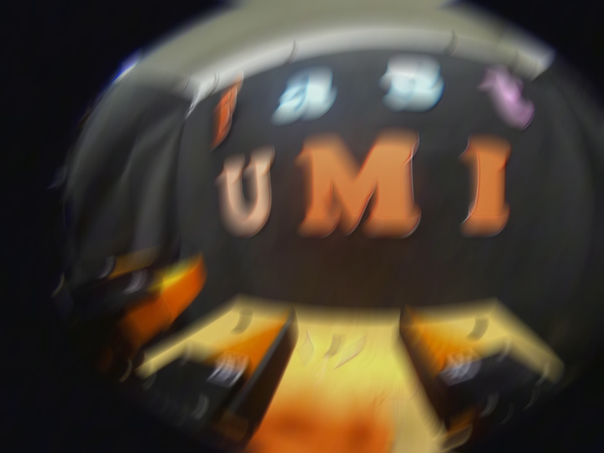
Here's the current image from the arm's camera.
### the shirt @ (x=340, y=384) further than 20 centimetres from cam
yes

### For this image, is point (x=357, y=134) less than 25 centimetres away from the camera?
no

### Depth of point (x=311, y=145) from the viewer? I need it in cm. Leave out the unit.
59.6

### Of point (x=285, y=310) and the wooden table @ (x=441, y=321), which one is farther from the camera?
point (x=285, y=310)

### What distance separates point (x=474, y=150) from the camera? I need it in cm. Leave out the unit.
40.1

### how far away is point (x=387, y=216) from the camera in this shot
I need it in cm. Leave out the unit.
55.3

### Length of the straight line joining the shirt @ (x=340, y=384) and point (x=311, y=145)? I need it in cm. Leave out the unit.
74.8

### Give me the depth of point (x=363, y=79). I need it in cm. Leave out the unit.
49.1

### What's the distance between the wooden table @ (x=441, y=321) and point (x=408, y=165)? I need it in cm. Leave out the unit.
60.4

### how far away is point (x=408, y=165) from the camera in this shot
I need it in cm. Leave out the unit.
49.8

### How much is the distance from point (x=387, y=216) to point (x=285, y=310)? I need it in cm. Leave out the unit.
58.8

